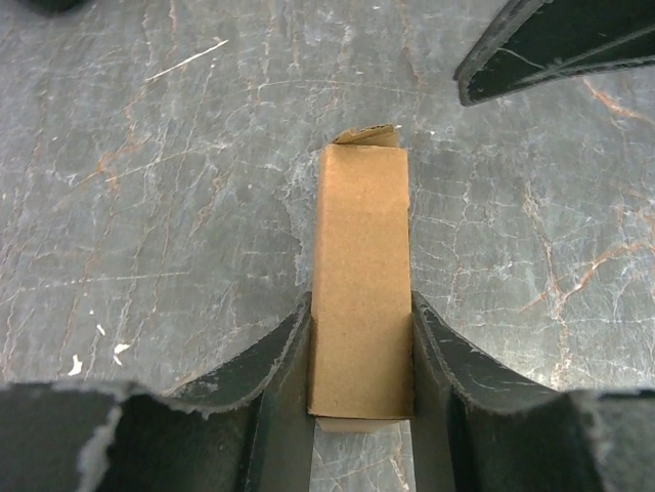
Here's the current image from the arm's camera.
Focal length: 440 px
the point at (207, 400)/the point at (107, 70) closer to camera = point at (207, 400)
the point at (19, 168) depth value (cm) = 32
the point at (66, 198) camera distance (cm) = 31
depth to the point at (232, 299) (cm) = 26
nearer of the point at (181, 201) and the point at (615, 239) = point at (615, 239)
